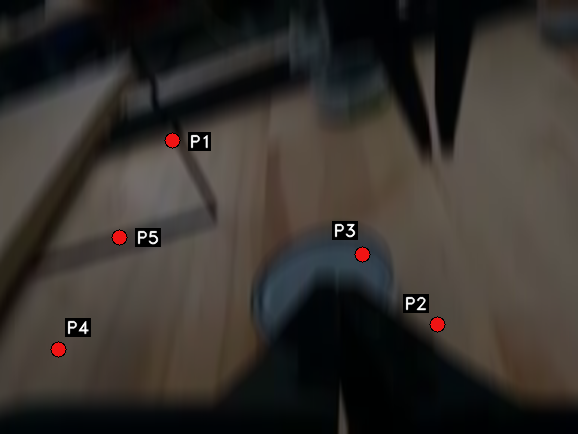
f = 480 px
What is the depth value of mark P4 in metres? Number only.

0.369

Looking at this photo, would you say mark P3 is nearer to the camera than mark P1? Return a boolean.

true

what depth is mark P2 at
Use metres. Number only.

0.267

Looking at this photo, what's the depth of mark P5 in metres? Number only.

0.458

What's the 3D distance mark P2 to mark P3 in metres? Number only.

0.057

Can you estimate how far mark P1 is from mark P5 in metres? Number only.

0.167

